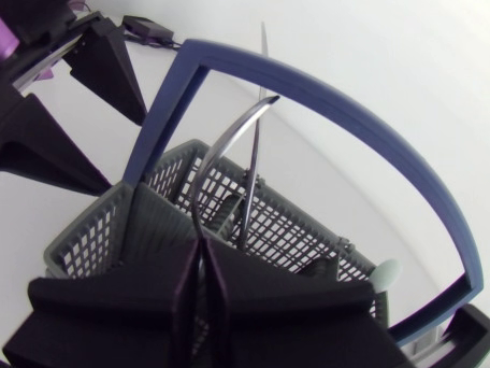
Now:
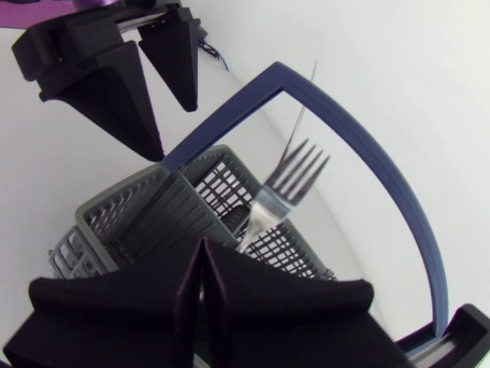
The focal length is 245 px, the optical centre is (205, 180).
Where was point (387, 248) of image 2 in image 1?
[415, 200]
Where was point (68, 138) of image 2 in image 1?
[46, 191]
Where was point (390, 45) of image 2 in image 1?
out of view
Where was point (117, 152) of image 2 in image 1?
hidden
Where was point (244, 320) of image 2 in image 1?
on the gripper
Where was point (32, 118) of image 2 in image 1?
[8, 182]
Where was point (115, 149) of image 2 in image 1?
hidden
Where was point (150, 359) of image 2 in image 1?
on the gripper
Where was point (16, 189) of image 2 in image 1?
[8, 260]
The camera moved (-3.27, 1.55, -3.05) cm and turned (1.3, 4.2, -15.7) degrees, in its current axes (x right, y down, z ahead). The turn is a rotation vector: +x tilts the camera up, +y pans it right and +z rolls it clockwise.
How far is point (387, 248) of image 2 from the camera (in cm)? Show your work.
In image 1: (415, 200)
Lens distortion: too large to triangulate
Estimated depth ≈ 52.5 cm
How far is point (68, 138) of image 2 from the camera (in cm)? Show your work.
In image 1: (46, 191)
Lens distortion: too large to triangulate
Estimated depth ≈ 25.4 cm
